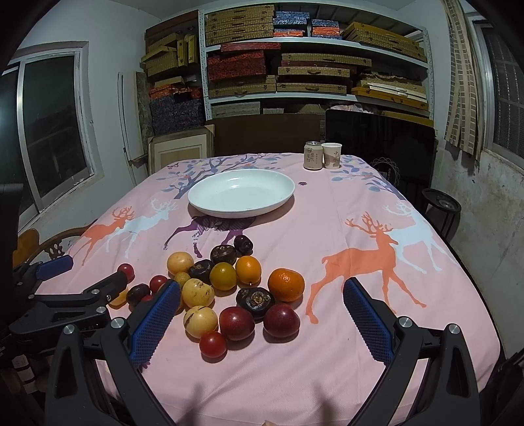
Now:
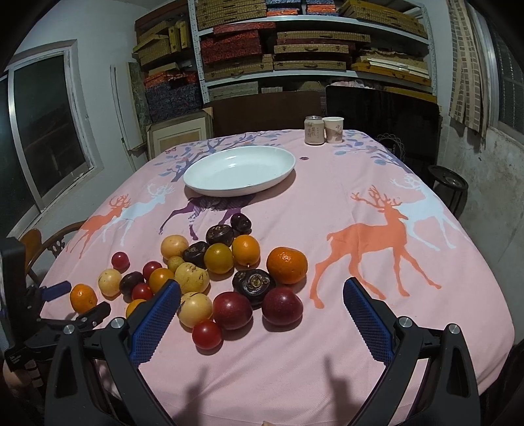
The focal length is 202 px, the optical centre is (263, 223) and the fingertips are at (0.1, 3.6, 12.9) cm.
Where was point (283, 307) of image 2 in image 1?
[283, 322]
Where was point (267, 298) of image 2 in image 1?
[268, 313]
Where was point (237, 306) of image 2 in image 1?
[241, 320]
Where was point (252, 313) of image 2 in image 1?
[254, 326]
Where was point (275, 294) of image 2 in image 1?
[276, 309]
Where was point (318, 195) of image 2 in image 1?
[315, 220]
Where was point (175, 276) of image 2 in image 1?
[183, 290]
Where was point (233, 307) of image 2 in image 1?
[238, 320]
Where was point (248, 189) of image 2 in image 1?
[249, 212]
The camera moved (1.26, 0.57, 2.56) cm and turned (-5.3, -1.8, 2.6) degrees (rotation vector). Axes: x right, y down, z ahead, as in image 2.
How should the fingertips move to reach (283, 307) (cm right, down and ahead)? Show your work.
In image 1: (283, 322)
Lens distortion: small
Without the rotation = (283, 322) rotated by (5.3, 1.8, -2.6) degrees = (292, 299)
Shift in x = 292 - 283 = 9 px, too small to triangulate
Estimated depth ~ 17.1 cm
Right of the camera ~ 1.8 cm
Down from the camera ~ 7.7 cm
From the fingertips = (right, down, depth) - fingertips = (1.8, 7.7, 17.1) - (0.1, 3.6, 12.9) = (1.7, 4.1, 4.2) cm
If I closed now, would that point be between the fingertips? no
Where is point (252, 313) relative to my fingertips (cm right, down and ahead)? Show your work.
In image 1: (254, 326)
Lens distortion: small
Without the rotation = (254, 326) rotated by (5.3, 1.8, -2.6) degrees = (265, 304)
Shift in x = 265 - 252 = 13 px
Pixels from centre = 265 - 263 = 2 px
Depth = (focal length * move right - pixels from centre * move ahead) / shift = (202 * 1.26 - 2 * 2.56) / 13 = (254.52 - 5.12) / 13 = 249.4 / 13 = 19.2 cm
Right of the camera ~ -1.2 cm
Down from the camera ~ 9.2 cm
From the fingertips = (right, down, depth) - fingertips = (-1.2, 9.2, 19.2) - (0.1, 3.6, 12.9) = (-1.3, 5.6, 6.3) cm
If I closed now, would that point be between the fingertips? no
